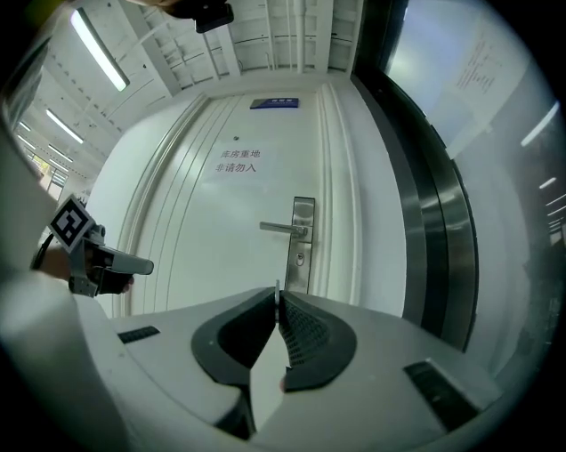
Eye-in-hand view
How far back is point [319, 152] relative to the handle at pixel [283, 228], as seen by the camera? Use inches. Format: JSON -> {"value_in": 5.8}
I want to know how far point [287, 243] is from the camera. Use inches. Format: JSON -> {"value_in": 16.5}
how far apart point [311, 147] and the handle at pixel [283, 228]
Use inches. Format: JSON -> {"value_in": 15.7}
Depth of point [311, 147] from the viewer? Use inches. Format: JSON -> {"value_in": 20.6}
What distance is the round keyhole at pixel [300, 258] from the camera at? Use inches. Format: JSON -> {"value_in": 15.6}
